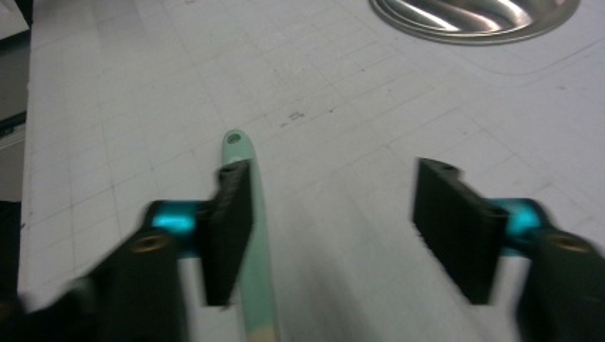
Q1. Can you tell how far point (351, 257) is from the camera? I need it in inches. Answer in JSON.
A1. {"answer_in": 5.3}

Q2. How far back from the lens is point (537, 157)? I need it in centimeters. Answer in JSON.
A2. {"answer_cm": 14.9}

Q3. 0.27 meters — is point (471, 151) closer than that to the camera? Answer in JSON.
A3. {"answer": true}

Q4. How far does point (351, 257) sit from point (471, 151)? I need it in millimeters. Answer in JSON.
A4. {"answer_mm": 82}

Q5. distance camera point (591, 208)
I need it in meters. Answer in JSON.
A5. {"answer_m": 0.132}

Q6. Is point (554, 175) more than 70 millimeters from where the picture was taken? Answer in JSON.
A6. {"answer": true}

